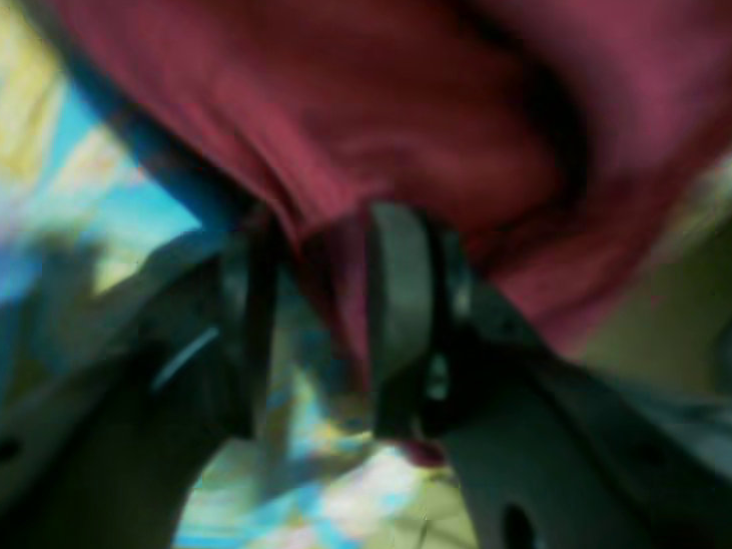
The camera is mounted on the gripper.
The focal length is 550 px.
Which object, point (326, 390) or point (114, 242), has more distance to the camera?
The farther one is point (326, 390).

Checking: how far is point (39, 204) from my camera right now? Give it in m.
It's about 0.121 metres away.

In three-dimensional space, how far apart are point (114, 242) and point (326, 390)? Give it in m.
Looks like 0.075 metres.

Judge whether point (5, 309) lies more than 0.2 metres away from the camera. Reply YES or NO.
NO.

How far is point (5, 309) located from point (76, 352)? Give it in m.
Roughly 0.019 metres.

How far into the scene is point (83, 183), counting from the camera? Give it in m.
I'd say 0.124 metres.

what is distance of point (76, 352) to the camera
Give it in m.
The depth is 0.129 metres.

Report the depth value at point (0, 253). Give it in m.
Somewhere near 0.118 metres.

